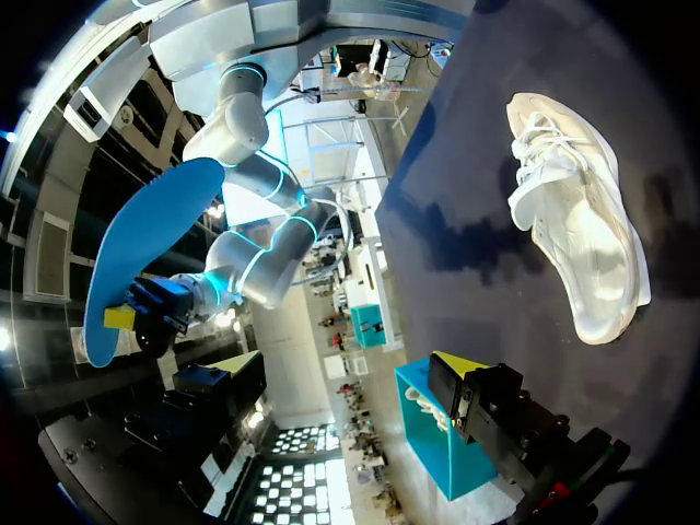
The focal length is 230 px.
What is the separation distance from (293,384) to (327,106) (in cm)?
768.7

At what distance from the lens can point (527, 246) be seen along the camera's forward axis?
27.1cm

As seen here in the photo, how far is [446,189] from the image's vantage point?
465 mm

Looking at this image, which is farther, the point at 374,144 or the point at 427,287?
the point at 374,144

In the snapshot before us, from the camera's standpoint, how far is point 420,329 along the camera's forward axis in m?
0.774

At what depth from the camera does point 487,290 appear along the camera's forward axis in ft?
1.288

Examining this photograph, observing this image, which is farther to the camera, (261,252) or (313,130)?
(313,130)

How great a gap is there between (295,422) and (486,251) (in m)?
8.844

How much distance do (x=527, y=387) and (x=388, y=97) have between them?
8.310 feet

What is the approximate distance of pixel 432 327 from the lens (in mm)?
672

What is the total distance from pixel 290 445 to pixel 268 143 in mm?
8865

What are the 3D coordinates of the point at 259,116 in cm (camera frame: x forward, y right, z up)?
(36.6, -17.5, 30.3)

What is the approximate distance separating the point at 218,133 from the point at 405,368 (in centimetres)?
76.8

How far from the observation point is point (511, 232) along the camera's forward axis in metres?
0.303

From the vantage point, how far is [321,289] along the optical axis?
6.667 m

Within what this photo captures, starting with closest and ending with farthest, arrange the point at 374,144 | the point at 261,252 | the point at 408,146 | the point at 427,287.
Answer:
the point at 261,252, the point at 408,146, the point at 427,287, the point at 374,144

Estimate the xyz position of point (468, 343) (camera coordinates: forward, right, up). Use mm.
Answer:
(475, 288, -180)

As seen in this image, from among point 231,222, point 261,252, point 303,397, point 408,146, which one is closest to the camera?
point 261,252

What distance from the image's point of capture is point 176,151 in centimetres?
377.8

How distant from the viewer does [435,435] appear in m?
0.594

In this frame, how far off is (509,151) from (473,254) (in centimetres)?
22.4

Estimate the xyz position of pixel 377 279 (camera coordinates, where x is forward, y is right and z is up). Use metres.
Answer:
(1.504, 0.199, -0.074)

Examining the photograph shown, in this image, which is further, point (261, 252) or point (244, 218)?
point (244, 218)
